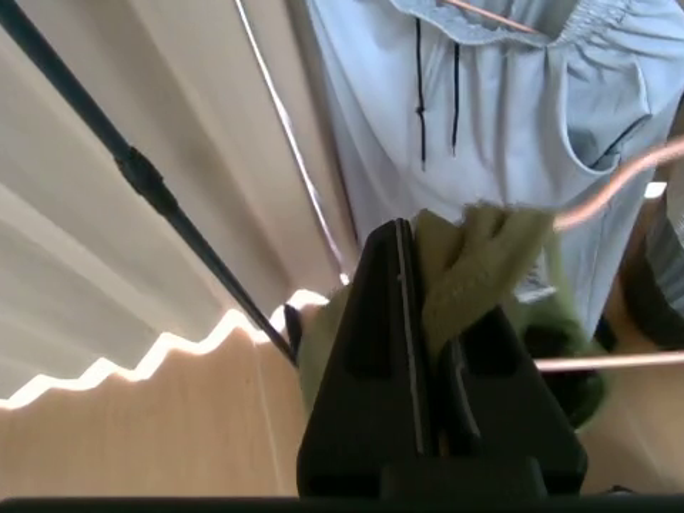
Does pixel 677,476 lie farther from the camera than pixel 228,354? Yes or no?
No.
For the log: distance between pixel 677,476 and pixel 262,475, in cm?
92.6cm.
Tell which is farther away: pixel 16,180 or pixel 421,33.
Pixel 16,180.
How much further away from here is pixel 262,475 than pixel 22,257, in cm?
29.5cm.
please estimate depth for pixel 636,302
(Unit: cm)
106.1cm.
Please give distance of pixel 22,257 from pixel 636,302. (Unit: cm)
127.1cm.
